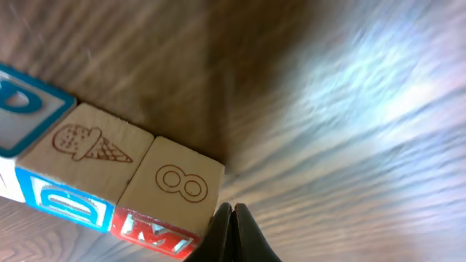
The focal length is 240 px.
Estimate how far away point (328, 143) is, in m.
0.082
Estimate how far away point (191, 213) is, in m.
0.082
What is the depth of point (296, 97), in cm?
7.2
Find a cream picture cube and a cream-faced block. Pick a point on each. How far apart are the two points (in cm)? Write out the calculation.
Cream picture cube: at (36, 105), depth ~ 8.0 cm
Cream-faced block: at (76, 169), depth ~ 7.5 cm
Difference across the image ~ 2.7 cm
Depth difference = 8.0 - 7.5 = 0.5 cm
Total distance = sqrt(difference across the image**2 + depth difference**2) = sqrt(2.7**2 + 0.5**2) = 2.7 cm
